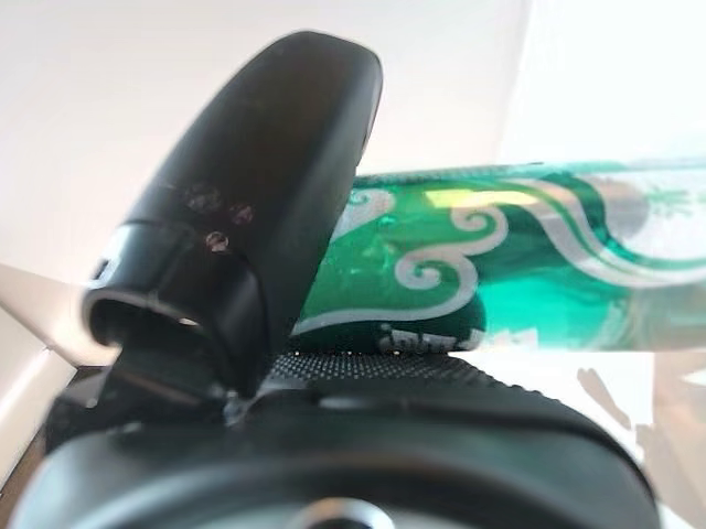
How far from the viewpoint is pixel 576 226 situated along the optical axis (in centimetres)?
8.4

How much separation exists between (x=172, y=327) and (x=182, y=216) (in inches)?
0.70

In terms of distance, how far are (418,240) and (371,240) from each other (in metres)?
0.012

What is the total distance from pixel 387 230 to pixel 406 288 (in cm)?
1.5

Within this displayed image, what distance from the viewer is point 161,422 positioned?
52mm

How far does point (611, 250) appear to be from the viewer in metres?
0.084

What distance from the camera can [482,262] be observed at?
0.273 feet

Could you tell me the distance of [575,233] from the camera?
0.275 ft

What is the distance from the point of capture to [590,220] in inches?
3.31

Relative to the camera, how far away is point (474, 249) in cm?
8.3

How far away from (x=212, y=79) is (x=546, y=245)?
29.8 cm

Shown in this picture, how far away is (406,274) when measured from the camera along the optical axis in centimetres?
8.3

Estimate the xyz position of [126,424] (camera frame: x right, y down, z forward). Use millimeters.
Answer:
(-31, 25, 52)

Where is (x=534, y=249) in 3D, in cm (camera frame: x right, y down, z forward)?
(5.2, -0.3, 8.3)
